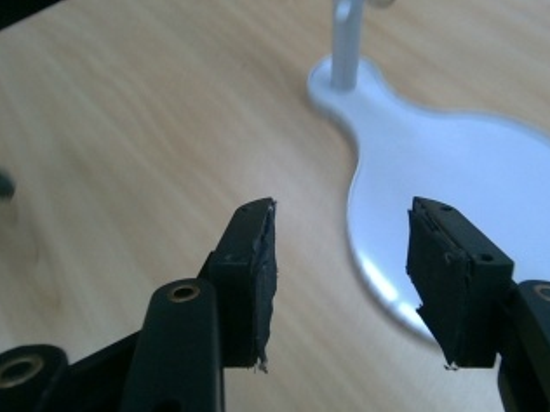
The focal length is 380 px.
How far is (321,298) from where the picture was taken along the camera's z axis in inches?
9.24

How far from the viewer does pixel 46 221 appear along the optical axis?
28.9cm

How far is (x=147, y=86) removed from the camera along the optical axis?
0.340 m

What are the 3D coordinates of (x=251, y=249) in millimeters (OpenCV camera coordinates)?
(-5, 9, 78)

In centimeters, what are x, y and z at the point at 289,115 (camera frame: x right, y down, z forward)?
(1.3, -7.3, 30.4)

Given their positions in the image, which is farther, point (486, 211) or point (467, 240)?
point (486, 211)

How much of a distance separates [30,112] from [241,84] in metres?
0.182

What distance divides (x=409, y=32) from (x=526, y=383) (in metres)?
0.340

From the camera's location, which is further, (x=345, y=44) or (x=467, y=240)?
(x=345, y=44)

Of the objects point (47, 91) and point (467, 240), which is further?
point (47, 91)

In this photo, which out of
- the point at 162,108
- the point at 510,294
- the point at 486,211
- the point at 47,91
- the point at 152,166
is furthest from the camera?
the point at 47,91

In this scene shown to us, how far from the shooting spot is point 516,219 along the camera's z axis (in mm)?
227

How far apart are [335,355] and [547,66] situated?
290 millimetres

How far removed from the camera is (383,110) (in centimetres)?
28.0

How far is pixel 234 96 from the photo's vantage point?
321mm

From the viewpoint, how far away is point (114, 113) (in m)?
0.329

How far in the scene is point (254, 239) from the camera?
0.083m

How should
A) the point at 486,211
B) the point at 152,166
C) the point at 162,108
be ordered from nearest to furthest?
the point at 486,211 < the point at 152,166 < the point at 162,108

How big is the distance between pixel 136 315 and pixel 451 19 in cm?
35.6

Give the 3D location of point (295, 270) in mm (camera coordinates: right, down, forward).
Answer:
(14, 42, 245)

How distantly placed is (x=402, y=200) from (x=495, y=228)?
2.36 inches

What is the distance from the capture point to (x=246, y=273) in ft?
0.241

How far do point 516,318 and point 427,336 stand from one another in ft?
0.538
